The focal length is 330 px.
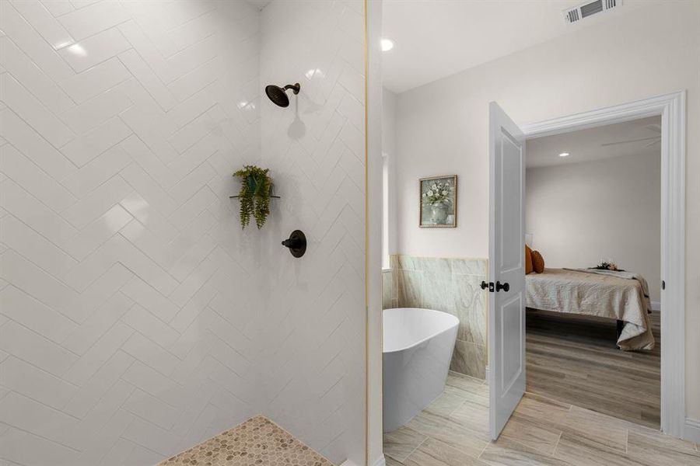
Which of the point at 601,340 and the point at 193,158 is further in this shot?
the point at 601,340

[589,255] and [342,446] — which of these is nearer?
[342,446]

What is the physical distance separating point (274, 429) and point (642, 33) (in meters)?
3.26

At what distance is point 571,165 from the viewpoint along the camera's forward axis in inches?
250

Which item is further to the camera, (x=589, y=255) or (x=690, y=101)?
(x=589, y=255)

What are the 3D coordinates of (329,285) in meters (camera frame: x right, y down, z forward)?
(-0.10, 0.25, 1.61)

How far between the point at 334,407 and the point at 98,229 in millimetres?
1291

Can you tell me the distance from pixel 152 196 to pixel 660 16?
10.0 ft

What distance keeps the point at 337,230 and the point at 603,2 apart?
2.17 meters

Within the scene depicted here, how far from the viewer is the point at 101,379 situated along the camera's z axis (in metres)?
1.35

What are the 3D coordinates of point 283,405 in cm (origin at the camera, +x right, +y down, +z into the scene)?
(-36, 94, 181)

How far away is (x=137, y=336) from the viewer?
145cm

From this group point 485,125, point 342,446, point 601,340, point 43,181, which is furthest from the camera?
point 601,340

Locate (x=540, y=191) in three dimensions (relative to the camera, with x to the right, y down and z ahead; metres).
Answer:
(3.84, -0.84, 6.68)

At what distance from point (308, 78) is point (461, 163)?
67.7 inches

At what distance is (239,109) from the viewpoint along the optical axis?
1824 mm

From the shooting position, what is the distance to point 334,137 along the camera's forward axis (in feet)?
5.18

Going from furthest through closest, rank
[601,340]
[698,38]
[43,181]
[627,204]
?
[627,204] > [601,340] > [698,38] > [43,181]

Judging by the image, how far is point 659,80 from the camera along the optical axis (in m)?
2.03

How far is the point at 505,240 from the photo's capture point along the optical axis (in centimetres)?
215

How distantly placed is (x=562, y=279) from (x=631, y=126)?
7.20 feet

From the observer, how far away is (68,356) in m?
1.28

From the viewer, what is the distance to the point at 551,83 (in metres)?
2.43
